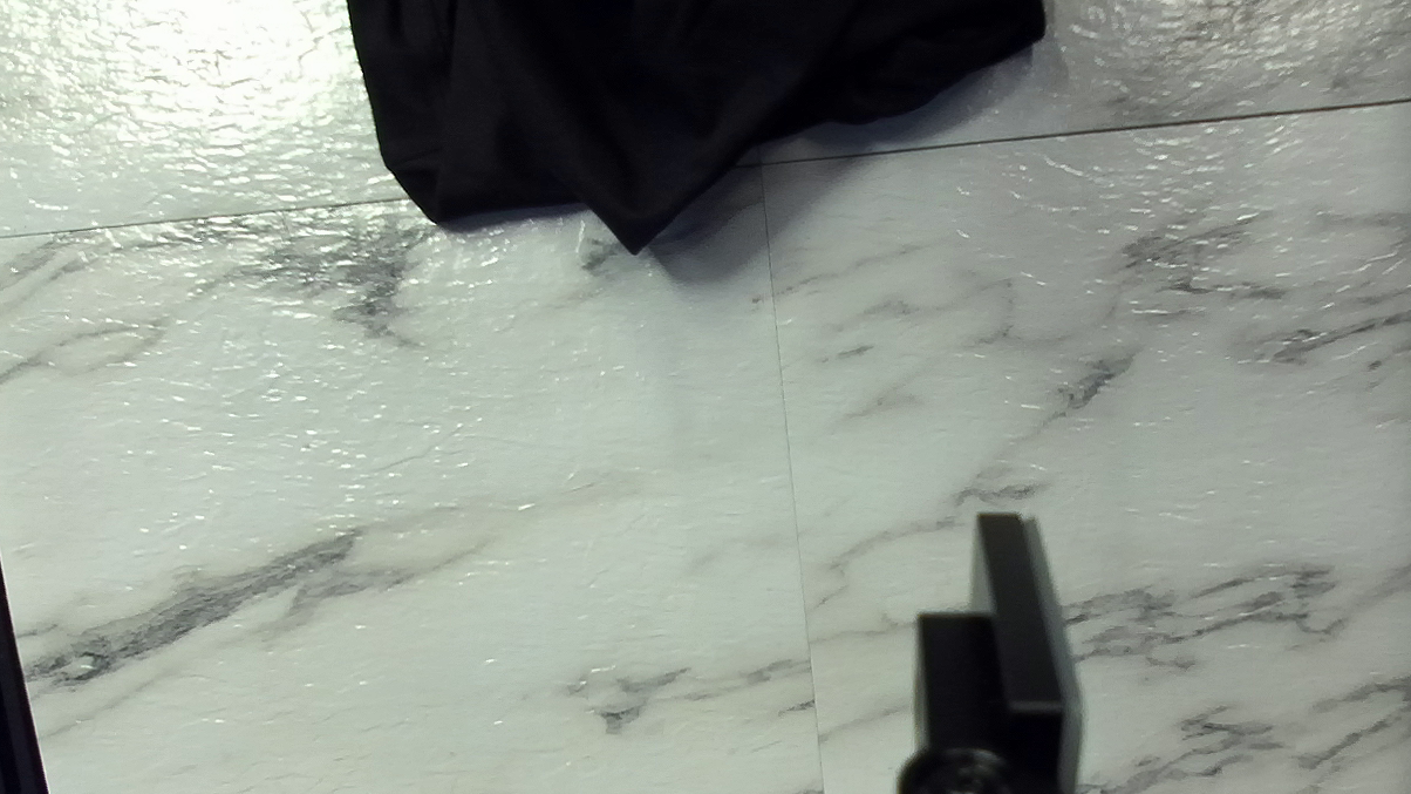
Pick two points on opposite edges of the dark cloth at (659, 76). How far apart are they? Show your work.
True size ~ 21.4 cm
Edge pixels: (363, 76), (959, 76)
Apparent size = 959 - 363 = 596 px
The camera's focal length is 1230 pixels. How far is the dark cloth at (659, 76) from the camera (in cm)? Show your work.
Distance from the camera = focal length * true size / apparent size = 1230 * 21.4 / 596 = 44.2 cm
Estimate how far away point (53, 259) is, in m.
0.457
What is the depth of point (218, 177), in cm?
45.3
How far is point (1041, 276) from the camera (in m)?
0.461
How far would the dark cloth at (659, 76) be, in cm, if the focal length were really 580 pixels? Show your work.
Distance from the camera = focal length * true size / apparent size = 580 * 21.4 / 596 = 20.8 cm
